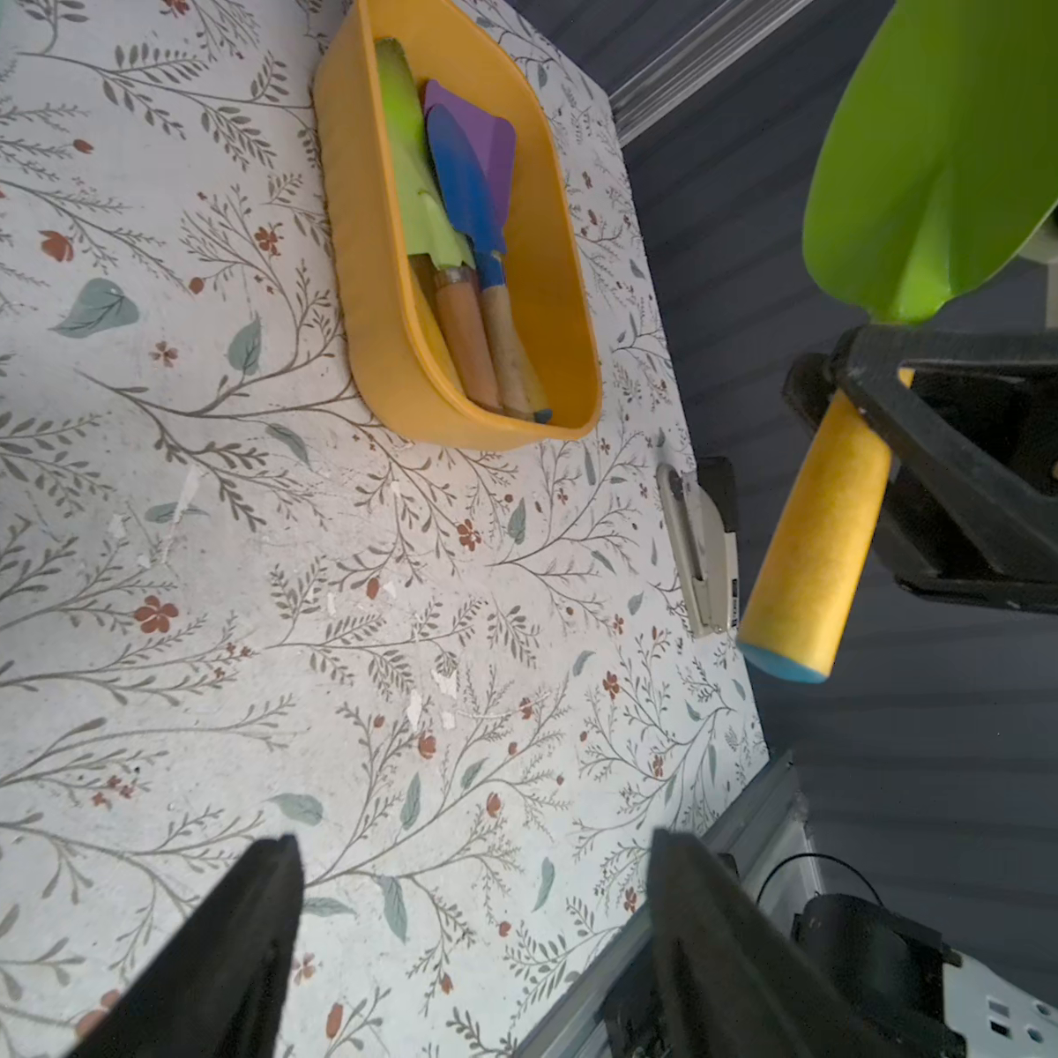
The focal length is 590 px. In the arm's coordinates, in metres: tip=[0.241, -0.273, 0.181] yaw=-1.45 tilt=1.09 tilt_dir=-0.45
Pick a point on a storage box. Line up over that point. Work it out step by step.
Storage box: pixel (378, 313)
Going straight down, the gripper lands at: (125, 821)
Gap right in the picture ≈ 0.056 m
Gap up in the picture ≈ 0.203 m
Picture right, in the arm's axes = (cos(yaw), sin(yaw)) = (cos(-1.45), sin(-1.45)) = (0.121, -0.993)
Picture up, in the arm's axes = (-sin(yaw), cos(yaw)) = (0.993, 0.121)
Move = gap right × picture right + gap up × picture up = 0.056 × (0.121, -0.993) + 0.203 × (0.993, 0.121) = (0.208, -0.031) m
Target = tip + move = (0.241, -0.273) + (0.208, -0.031) = (0.449, -0.304) m
Length of the move = √(0.208² + (-0.031)²) = 0.210 m
Lined up already (within 0.02 m)? 0.210 ≥ 0.02, so no
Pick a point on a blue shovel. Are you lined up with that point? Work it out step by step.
Blue shovel: pixel (468, 183)
Going straight down, the gripper lands at: (125, 821)
Gap right in the picture ≈ 0.117 m
Gap up in the picture ≈ 0.332 m
Picture right, in the arm's axes = (cos(yaw), sin(yaw)) = (cos(-1.45), sin(-1.45)) = (0.121, -0.993)
Picture up, in the arm's axes = (-sin(yaw), cos(yaw)) = (0.993, 0.121)
Move = gap right × picture right + gap up × picture up = 0.117 × (0.121, -0.993) + 0.332 × (0.993, 0.121) = (0.344, -0.076) m
Target = tip + move = (0.241, -0.273) + (0.344, -0.076) = (0.585, -0.349) m
Length of the move = √(0.344² + (-0.076)²) = 0.352 m
Lined up (within 0.02 m)? 0.352 ≥ 0.02, so no
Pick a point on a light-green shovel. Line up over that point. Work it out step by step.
Light-green shovel: pixel (415, 174)
Going straight down, the gripper lands at: (125, 821)
Gap right in the picture ≈ 0.078 m
Gap up in the picture ≈ 0.310 m
Picture right, in the arm's axes = (cos(yaw), sin(yaw)) = (cos(-1.45), sin(-1.45)) = (0.121, -0.993)
Picture up, in the arm's axes = (-sin(yaw), cos(yaw)) = (0.993, 0.121)
Move = gap right × picture right + gap up × picture up = 0.078 × (0.121, -0.993) + 0.310 × (0.993, 0.121) = (0.317, -0.040) m
Target = tip + move = (0.241, -0.273) + (0.317, -0.040) = (0.558, -0.313) m
Length of the move = √(0.317² + (-0.040)²) = 0.320 m
Lined up already (within 0.02 m)? 0.320 ≥ 0.02, so no
